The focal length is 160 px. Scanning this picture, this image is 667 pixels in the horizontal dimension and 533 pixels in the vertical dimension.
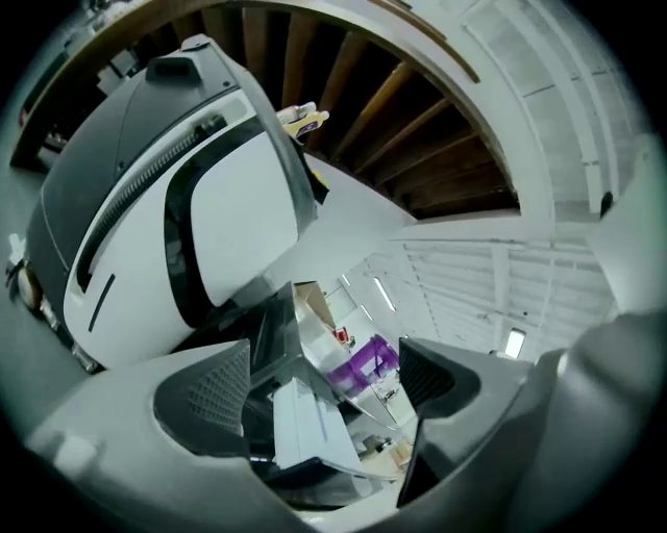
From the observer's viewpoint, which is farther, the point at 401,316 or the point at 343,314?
the point at 343,314

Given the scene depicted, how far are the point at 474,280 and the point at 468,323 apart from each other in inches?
42.47

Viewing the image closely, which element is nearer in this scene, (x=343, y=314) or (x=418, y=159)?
(x=418, y=159)

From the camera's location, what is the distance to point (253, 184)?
0.273m

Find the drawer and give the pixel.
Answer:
[302,422]

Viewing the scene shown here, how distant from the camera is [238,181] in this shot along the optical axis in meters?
0.258

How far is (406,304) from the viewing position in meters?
4.021

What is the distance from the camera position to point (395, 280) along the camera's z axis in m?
3.896

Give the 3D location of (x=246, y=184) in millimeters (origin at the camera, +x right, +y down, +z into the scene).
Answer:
(-163, -156, 267)

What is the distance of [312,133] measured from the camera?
116.7 centimetres

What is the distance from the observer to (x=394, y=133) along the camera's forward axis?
867 mm

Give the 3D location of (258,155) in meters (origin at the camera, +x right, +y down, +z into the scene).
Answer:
(-0.138, -0.213, 0.255)

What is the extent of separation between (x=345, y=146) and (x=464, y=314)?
3141 millimetres

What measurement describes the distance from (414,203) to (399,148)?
800 millimetres

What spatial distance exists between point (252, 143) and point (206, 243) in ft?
0.711

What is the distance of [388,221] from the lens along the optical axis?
6.171 ft

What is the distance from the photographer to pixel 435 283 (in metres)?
2.558

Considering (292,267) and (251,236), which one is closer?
(251,236)
